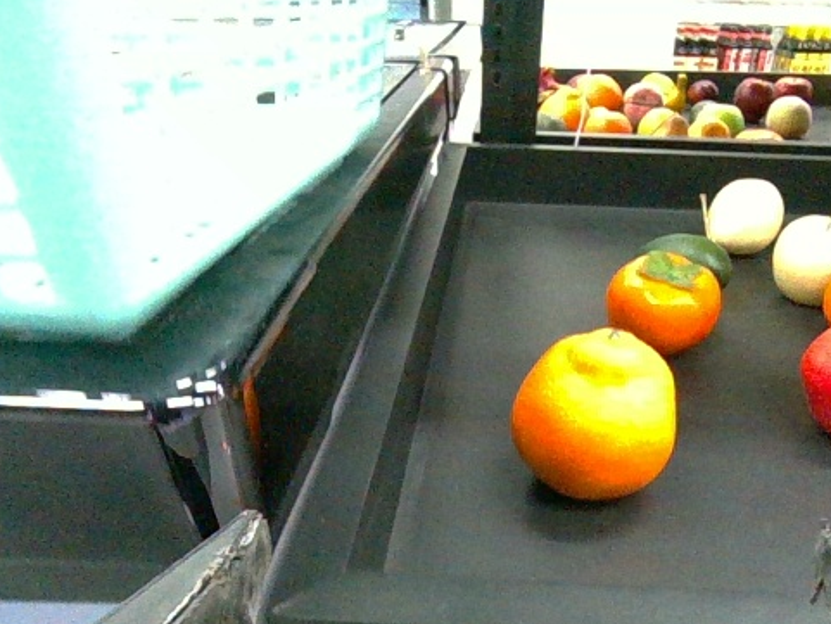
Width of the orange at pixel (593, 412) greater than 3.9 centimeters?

Yes.

